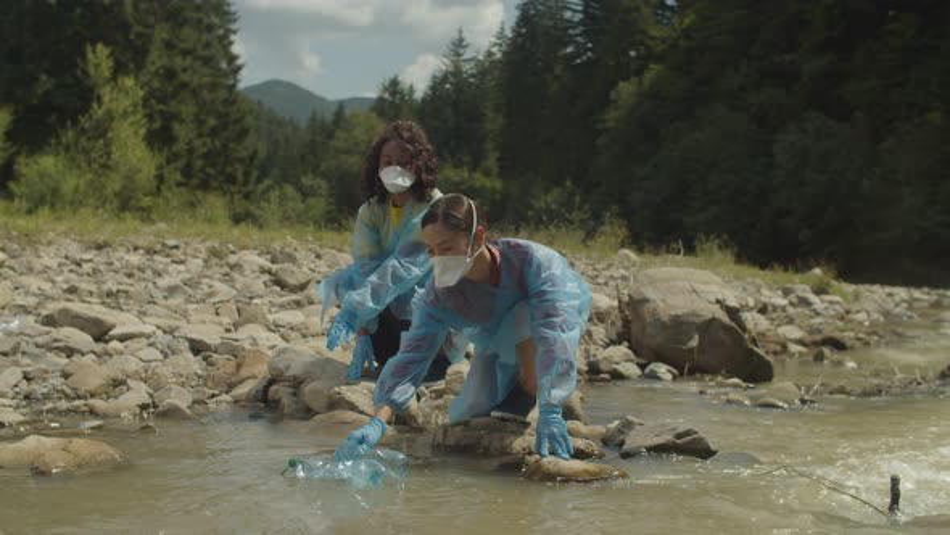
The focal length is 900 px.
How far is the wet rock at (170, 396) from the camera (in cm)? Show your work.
Edges: (153, 394), (192, 396)
Real size ≈ 19.0 cm
Size in the image = √((192 - 153)² + (396 - 394)²) = 39 px
Distance = focal length × real size / size in the image = 900 × 19.0 / 39 = 438.5 cm
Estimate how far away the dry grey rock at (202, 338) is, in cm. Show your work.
Edges: (175, 331), (224, 333)
Real size ≈ 28.5 cm
Size in the image = √((224 - 175)² + (333 - 331)²) = 49 px
Distance = focal length × real size / size in the image = 900 × 28.5 / 49 = 523.5 cm
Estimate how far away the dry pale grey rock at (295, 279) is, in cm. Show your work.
Edges: (271, 271), (312, 282)
Real size ≈ 36.1 cm
Size in the image = √((312 - 271)² + (282 - 271)²) = 42 px
Distance = focal length × real size / size in the image = 900 × 36.1 / 42 = 773.6 cm
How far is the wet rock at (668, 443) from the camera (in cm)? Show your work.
Edges: (619, 449), (717, 450)
Real size ≈ 38.3 cm
Size in the image = √((717 - 619)² + (450 - 449)²) = 98 px
Distance = focal length × real size / size in the image = 900 × 38.3 / 98 = 351.7 cm
